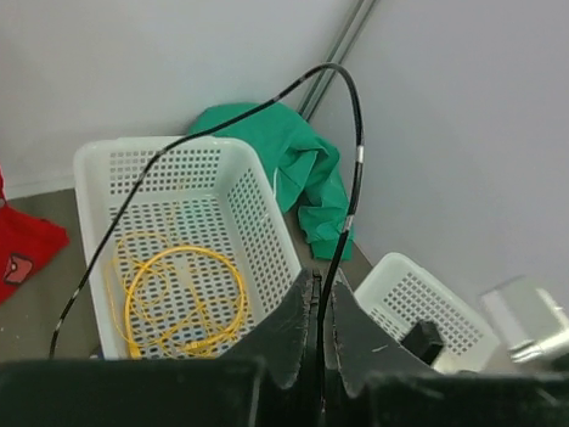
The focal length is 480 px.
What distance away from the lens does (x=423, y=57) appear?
785 millimetres

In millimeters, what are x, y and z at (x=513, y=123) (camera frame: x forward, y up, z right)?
(689, 135, 344)

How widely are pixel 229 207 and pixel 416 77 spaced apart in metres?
0.390

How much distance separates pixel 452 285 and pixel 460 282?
0.017m

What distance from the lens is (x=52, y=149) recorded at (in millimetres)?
745

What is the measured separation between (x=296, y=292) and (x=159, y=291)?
0.607m

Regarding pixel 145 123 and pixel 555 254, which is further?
pixel 145 123

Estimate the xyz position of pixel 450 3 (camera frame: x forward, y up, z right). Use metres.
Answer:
(0.727, 0.331, 0.261)

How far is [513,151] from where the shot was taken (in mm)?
699

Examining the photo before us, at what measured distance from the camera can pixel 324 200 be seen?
0.864 m

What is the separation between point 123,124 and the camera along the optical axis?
30.91 inches

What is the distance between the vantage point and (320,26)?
0.853 metres

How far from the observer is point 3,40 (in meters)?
0.577

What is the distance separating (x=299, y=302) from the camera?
11.1 centimetres

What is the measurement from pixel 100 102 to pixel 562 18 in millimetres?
663

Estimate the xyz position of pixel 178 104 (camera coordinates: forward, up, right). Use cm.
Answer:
(81.8, 18.5, -17.9)

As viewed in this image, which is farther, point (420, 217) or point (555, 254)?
point (420, 217)

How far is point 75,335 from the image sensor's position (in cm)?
63.1

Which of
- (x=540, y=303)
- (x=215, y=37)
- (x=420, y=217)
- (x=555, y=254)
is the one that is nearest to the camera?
(x=540, y=303)

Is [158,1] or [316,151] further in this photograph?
[316,151]

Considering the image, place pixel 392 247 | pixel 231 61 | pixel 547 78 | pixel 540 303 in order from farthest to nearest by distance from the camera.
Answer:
pixel 392 247, pixel 231 61, pixel 547 78, pixel 540 303

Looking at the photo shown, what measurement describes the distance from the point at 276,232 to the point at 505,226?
367 mm

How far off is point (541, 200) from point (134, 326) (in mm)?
611
